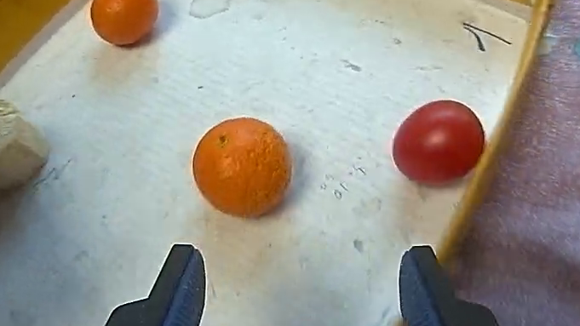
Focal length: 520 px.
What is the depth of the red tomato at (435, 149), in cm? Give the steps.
True size ≈ 3.2 cm
Opposite edges: (414, 181), (465, 105)
Apparent size = √((465 − 414)² + (181 − 105)²) = 92 px
Distance = focal length × true size ÷ apparent size = 520 × 3.2 ÷ 92 = 18.1 cm
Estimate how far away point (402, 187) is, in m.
0.188
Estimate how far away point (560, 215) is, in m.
0.169
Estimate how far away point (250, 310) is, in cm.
16.8
